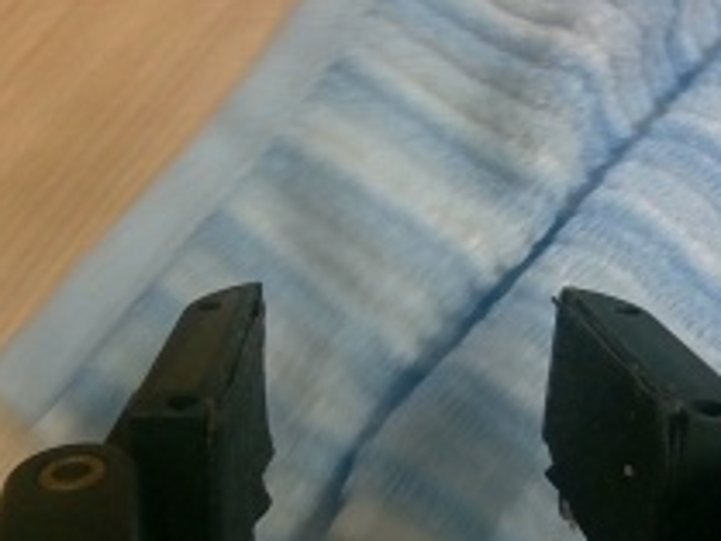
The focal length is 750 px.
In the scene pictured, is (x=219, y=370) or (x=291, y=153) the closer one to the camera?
(x=219, y=370)

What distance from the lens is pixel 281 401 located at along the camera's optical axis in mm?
135

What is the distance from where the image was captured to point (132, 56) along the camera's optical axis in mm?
155

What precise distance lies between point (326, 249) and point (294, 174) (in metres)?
0.017

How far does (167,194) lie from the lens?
5.76 inches

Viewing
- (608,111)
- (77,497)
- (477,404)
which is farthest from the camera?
(608,111)

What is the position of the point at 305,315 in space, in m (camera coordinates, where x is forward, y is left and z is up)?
(0.140, 0.010, -0.009)

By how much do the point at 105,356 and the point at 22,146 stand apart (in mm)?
46

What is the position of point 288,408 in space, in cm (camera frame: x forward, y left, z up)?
(13.5, 1.3, -2.5)

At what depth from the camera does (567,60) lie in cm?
15.8

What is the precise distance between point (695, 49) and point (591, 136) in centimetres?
3.3

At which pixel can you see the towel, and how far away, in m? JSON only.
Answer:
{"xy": [719, 201], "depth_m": 0.152}

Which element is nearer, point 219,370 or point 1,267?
point 219,370

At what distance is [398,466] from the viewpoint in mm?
133

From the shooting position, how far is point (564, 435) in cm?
9.7

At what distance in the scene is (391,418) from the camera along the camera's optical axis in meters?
0.136

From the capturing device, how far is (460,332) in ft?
0.463

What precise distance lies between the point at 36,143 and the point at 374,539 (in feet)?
0.329
